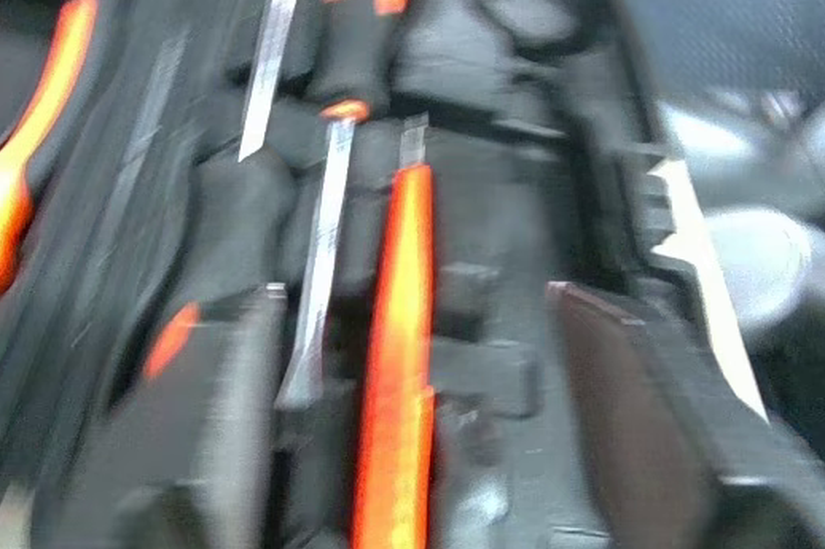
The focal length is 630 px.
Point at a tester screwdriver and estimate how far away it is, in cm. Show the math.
Position in the image: (390, 384)
Endpoints: (366, 371), (427, 375)
Size in pixels = √((427 - 366)² + (375 - 371)²) = 61 px
Real size ≈ 1.3 cm
Distance from the camera = focal length · real size / size in pixels = 630 · 1.3 / 61 = 13.4 cm
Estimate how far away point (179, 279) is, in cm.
13.4
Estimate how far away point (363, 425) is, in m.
0.132
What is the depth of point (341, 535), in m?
0.119
